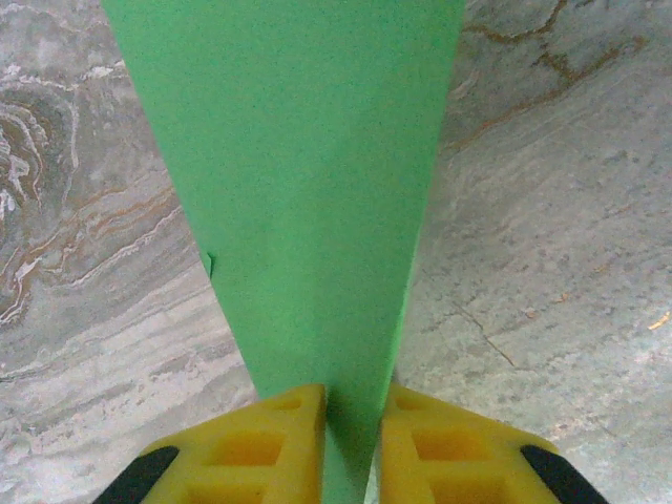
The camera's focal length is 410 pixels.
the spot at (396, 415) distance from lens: 2.9 inches
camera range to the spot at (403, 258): 4.0 inches
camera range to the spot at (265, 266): 4.3 inches
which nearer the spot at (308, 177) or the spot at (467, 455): the spot at (467, 455)
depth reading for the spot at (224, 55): 4.4 inches
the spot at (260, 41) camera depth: 4.3 inches
